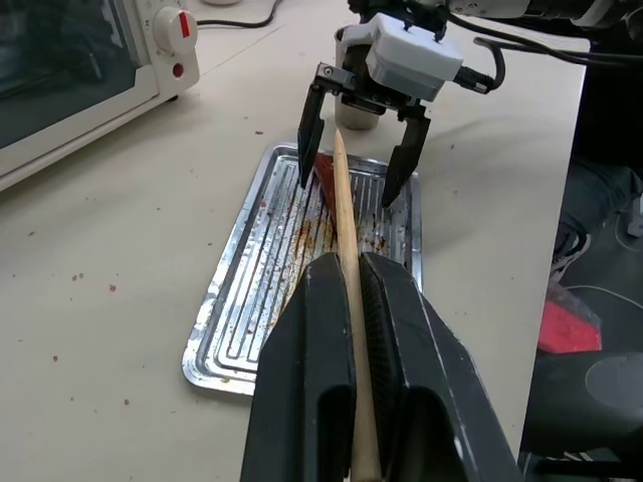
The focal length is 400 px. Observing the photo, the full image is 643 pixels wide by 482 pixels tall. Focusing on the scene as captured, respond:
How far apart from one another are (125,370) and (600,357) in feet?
1.487

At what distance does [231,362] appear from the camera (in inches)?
9.20

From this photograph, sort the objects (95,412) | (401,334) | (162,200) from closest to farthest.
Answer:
(401,334) → (95,412) → (162,200)

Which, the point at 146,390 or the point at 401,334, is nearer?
the point at 401,334

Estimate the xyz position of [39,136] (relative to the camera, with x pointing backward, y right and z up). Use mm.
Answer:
(-294, -210, 79)

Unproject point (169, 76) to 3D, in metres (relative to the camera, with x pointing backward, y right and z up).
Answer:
(-0.374, -0.143, 0.156)

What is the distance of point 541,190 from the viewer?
1.191 feet

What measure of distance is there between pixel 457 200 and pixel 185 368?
254mm

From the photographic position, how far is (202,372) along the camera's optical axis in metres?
0.227

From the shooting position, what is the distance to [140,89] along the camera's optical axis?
0.355m

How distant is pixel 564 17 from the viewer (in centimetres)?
30.7

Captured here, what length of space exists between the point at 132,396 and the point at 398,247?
202 millimetres

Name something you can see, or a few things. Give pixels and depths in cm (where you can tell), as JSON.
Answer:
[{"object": "skewer", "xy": [342, 191], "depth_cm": 13.5}, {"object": "steel cup", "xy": [358, 115]}]

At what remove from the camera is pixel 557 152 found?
40.6cm

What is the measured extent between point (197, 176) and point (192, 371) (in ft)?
0.594

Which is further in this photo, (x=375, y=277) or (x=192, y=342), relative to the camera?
(x=192, y=342)

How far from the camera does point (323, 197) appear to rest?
336mm

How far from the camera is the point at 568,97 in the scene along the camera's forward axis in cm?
47.8
